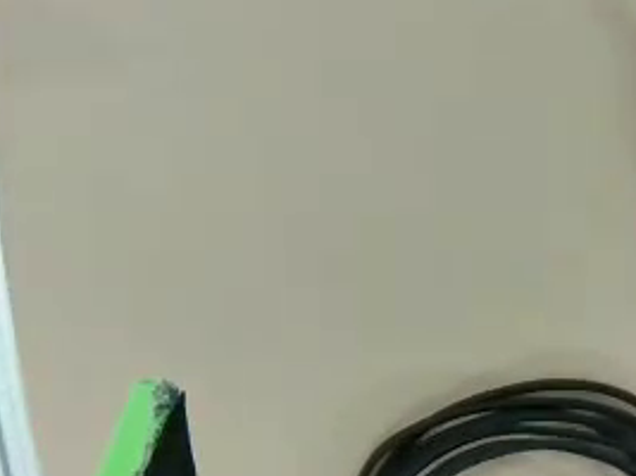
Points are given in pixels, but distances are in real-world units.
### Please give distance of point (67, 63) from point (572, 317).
9.7 inches

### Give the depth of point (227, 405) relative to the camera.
14.3 inches

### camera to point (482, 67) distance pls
13.6 inches

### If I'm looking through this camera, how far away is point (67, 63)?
14.7 inches

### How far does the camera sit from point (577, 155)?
13.4 inches

